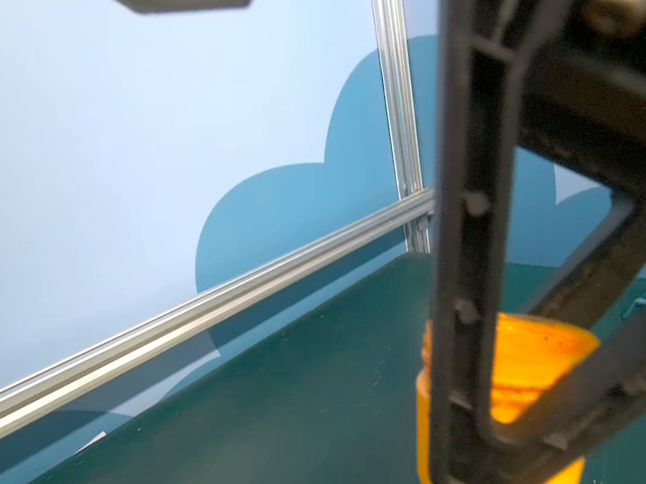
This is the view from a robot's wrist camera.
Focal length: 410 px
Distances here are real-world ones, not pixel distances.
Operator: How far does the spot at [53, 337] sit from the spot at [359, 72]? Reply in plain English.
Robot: Measured point to point, the spot at [359, 72] and the spot at [53, 337] are 48.5 cm apart.
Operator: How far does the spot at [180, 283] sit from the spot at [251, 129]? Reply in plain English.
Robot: Measured point to point, the spot at [251, 129] and the spot at [180, 283] are 19.1 cm apart.
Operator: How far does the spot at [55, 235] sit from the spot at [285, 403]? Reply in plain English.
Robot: Measured point to point, the spot at [285, 403] and the spot at [55, 235] are 25.6 cm apart.
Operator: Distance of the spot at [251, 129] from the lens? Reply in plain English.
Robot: From the viewpoint of this photo, the spot at [251, 129] is 54.1 cm away.
